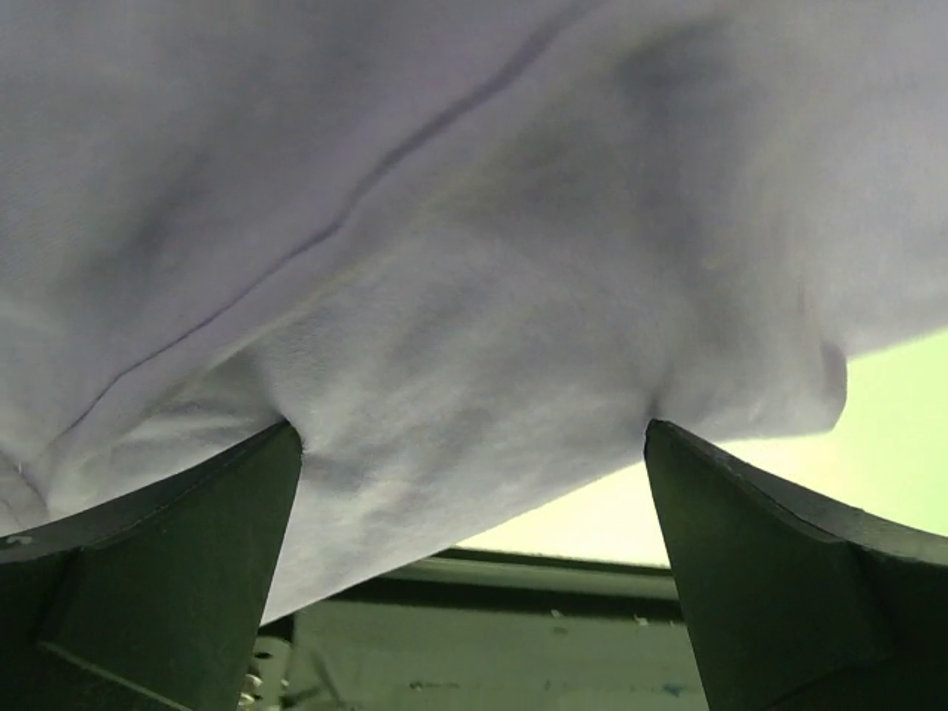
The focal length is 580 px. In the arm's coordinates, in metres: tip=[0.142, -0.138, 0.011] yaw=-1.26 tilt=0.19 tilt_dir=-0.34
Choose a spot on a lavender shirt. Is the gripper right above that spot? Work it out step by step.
Lavender shirt: pixel (474, 222)
Going straight down, the gripper lands at: (470, 431)
Error right in the picture ≈ 0.001 m
Error up in the picture ≈ 0.059 m
Picture right, in the arm's axes = (cos(yaw), sin(yaw)) = (cos(-1.26), sin(-1.26)) = (0.306, -0.952)
Picture up, in the arm's axes = (-sin(yaw), cos(yaw)) = (0.952, 0.306)
Move = error right × picture right + error up × picture up = 0.001 × (0.306, -0.952) + 0.059 × (0.952, 0.306) = (0.056, 0.017) m
Target = tip + move = (0.142, -0.138) + (0.056, 0.017) = (0.198, -0.121) m
Distance to move = √(0.056² + 0.017²) = 0.059 m
Lined up (within 0.02 m)? 0.059 ≥ 0.02, so no
